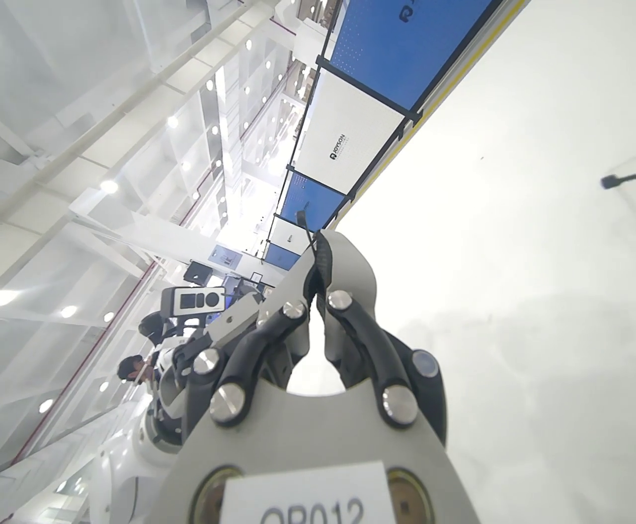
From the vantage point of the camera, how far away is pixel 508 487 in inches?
4.65

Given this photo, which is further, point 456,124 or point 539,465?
point 456,124

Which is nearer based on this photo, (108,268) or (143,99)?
(143,99)

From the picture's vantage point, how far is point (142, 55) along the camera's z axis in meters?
4.454

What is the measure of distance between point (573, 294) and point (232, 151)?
7962 mm

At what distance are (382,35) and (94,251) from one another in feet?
22.276

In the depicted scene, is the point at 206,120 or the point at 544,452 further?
the point at 206,120

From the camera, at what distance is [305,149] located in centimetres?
289.3

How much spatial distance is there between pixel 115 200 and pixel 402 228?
6.124 meters

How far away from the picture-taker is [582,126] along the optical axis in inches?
6.29

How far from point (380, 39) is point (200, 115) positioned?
590.9 cm

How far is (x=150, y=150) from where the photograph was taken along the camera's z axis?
17.384 ft

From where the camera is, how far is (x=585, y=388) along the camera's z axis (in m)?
0.108

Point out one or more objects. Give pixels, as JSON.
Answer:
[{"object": "zip tie", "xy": [302, 218]}]

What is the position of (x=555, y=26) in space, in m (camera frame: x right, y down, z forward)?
(0.229, -0.220, 0.216)

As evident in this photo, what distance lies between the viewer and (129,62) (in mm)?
4311

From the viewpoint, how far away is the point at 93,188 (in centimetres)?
415.2

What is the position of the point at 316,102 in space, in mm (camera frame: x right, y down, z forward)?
(-48, -1576, 2369)
